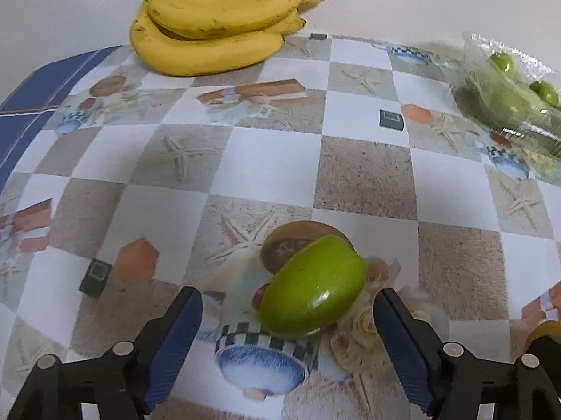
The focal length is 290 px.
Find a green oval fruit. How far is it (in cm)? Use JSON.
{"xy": [312, 288], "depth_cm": 11.8}
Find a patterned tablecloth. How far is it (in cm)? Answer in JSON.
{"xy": [365, 173], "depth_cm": 18.8}
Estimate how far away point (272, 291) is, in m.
0.123
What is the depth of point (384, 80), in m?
0.251
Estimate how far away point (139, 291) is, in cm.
14.9
